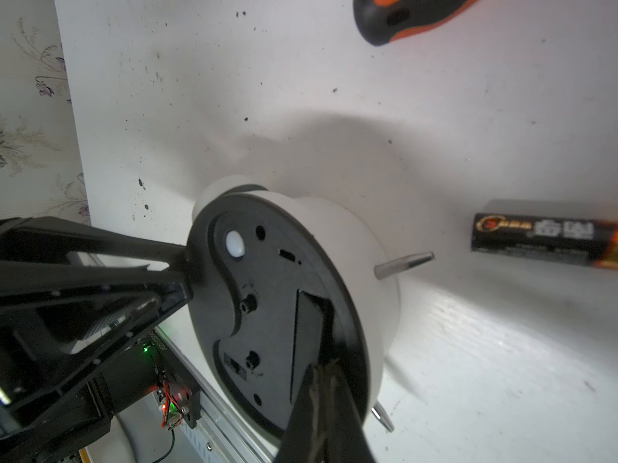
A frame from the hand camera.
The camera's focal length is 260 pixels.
### i need the depth for the surface at (176,181)
I need it in inches.
Approx. 10 inches

### How far is the surface at (409,144) to the surface at (457,182)? I need it in inches.
Approx. 1 inch

### Which of the two, the surface at (605,187) or the surface at (271,335), is further from the camera?
The surface at (271,335)

### Between the surface at (409,144) and the surface at (111,406), which is nearer the lens?
The surface at (409,144)

### Please compute the straight-line distance between the surface at (111,406) and the surface at (271,335). I need it in inches.
Approx. 13 inches

### Measure the surface at (176,181) to the surface at (605,187), straight line. I need it in inches.
Approx. 11 inches

### I'd like the distance from the camera to the surface at (606,133). I need it in inches.
Approx. 3 inches

### please estimate depth for the surface at (457,182)
I need it in inches.
Approx. 4 inches

